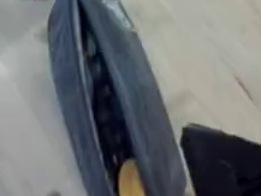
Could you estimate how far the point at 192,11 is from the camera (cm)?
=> About 44.9 cm
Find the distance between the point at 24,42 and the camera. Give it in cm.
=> About 43.2 cm
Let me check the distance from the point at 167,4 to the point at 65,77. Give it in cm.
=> About 16.3 cm
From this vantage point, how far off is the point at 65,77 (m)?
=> About 0.337 m
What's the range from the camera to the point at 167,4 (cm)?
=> About 45.0 cm
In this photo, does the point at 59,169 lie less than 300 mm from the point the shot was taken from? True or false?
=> False
